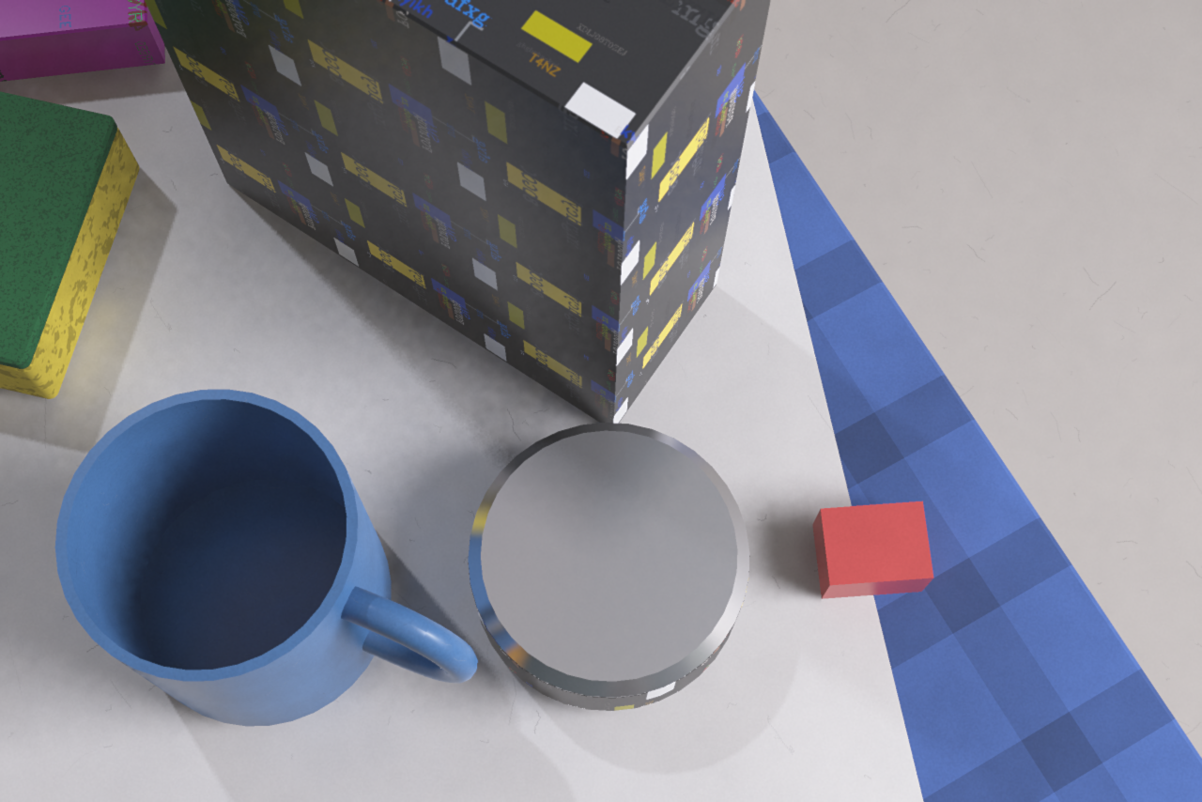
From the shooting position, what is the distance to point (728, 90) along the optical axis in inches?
16.44

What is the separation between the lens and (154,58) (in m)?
0.590

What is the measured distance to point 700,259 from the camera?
1.689ft

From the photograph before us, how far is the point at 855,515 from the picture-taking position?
1.718 ft

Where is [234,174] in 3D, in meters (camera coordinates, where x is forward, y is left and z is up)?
(0.564, 0.123, 0.076)

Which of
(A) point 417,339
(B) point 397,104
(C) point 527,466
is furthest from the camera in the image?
(A) point 417,339

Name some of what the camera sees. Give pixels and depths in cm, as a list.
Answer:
- can [608, 565]: 50.2 cm
- mug [236, 562]: 53.3 cm

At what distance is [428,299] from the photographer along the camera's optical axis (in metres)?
0.551

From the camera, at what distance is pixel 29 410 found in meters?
0.553

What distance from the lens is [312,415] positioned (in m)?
0.553

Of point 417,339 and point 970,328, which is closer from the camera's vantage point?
point 417,339

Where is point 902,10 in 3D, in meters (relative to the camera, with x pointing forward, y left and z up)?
(1.552, -0.279, 0.360)

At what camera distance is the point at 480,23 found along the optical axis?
1.224 feet

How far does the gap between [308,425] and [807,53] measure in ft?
3.781

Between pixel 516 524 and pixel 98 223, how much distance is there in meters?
0.176

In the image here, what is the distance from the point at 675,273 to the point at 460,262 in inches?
2.52

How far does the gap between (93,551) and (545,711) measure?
0.145 m
